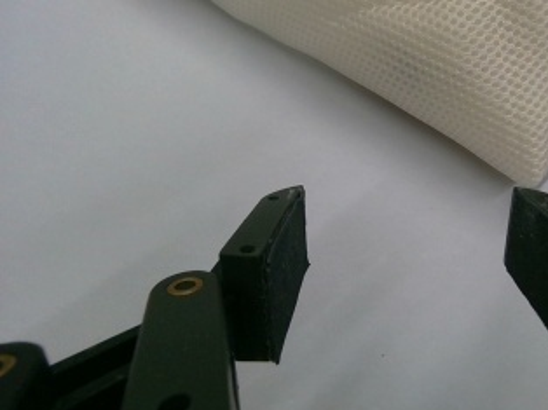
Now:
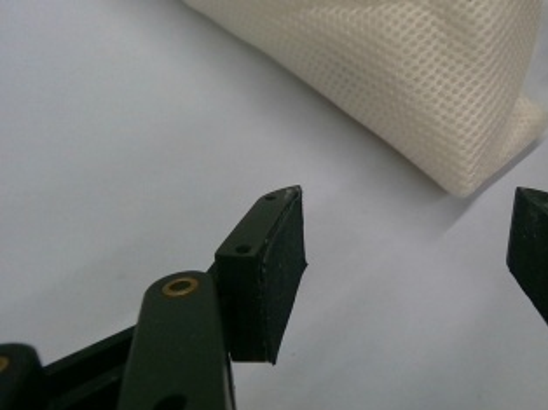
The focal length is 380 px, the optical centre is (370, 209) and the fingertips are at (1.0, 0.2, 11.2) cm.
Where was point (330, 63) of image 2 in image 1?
[392, 60]
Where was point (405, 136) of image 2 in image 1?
[472, 128]
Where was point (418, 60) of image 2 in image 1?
[485, 49]
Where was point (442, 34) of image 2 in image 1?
[508, 21]
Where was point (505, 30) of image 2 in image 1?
out of view
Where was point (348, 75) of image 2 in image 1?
[411, 71]
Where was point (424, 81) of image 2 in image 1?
[492, 70]
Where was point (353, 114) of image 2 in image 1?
[414, 110]
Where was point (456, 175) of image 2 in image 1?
[528, 163]
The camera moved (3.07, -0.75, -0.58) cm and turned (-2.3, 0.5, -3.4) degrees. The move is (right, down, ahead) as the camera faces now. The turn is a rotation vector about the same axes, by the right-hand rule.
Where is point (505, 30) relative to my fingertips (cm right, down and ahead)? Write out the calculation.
In image 1: out of view, so can't triangulate
Estimated depth ≈ 18.0 cm
Right of the camera = (x − centre x) × depth ÷ focal length = (505 − 370) × 18.0 ÷ 380 = 6.4 cm
Down from the camera = (y − centre y) × depth ÷ focal length = (30 − 209) × 18.0 ÷ 380 = -8.5 cm
From the fingertips = (right, down, depth) − fingertips = (6.4, -8.5, 18.0) − (1.0, 0.2, 11.2) = (5.4, -8.7, 6.8) cm
Would closing now pinch that exact spot? no
